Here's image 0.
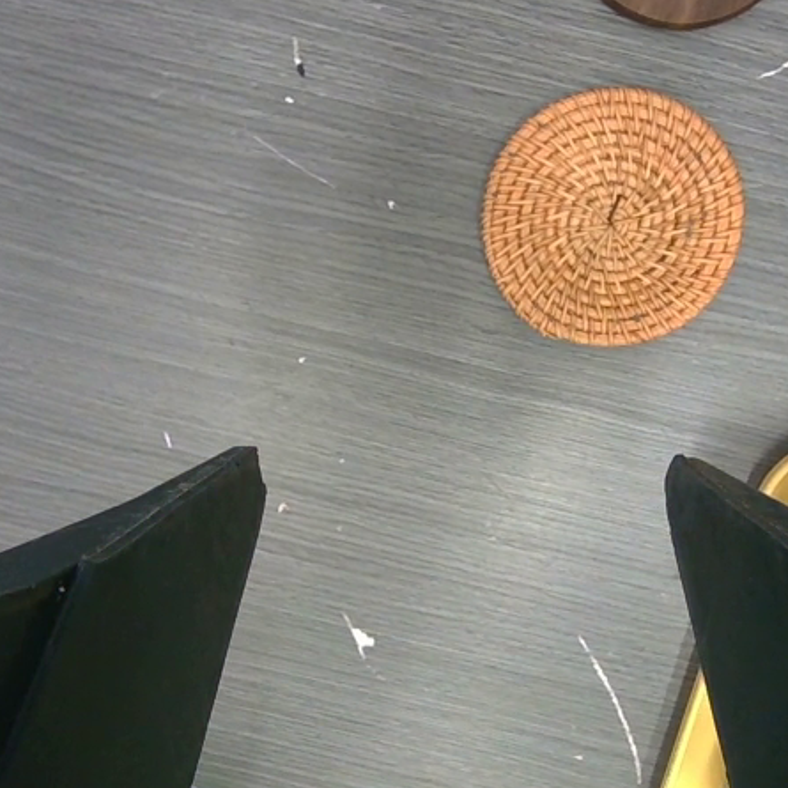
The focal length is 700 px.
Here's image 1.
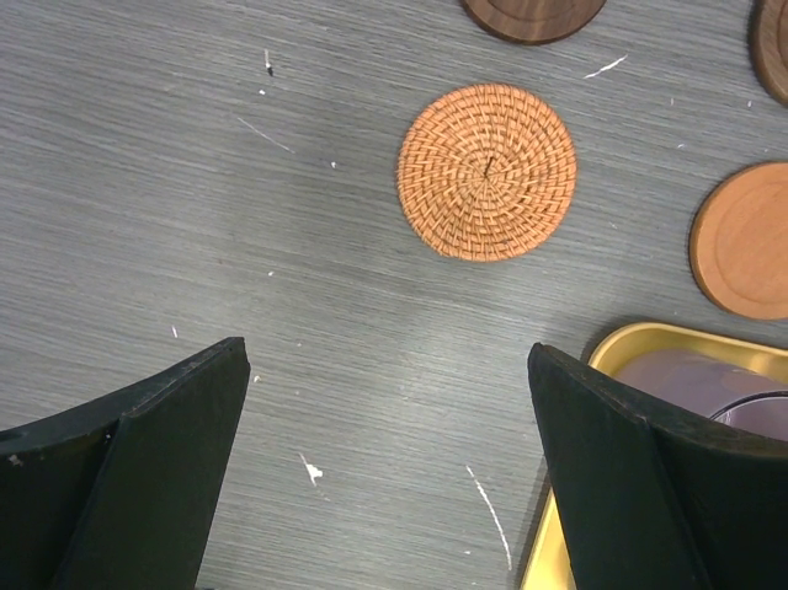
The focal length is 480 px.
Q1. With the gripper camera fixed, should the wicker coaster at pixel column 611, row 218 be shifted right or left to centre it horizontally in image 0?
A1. left

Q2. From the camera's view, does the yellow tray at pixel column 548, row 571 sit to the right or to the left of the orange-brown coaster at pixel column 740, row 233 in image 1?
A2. left

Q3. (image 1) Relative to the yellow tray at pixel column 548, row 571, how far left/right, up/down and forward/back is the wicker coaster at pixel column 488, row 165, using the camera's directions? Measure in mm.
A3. left by 48, up by 251 and back by 42

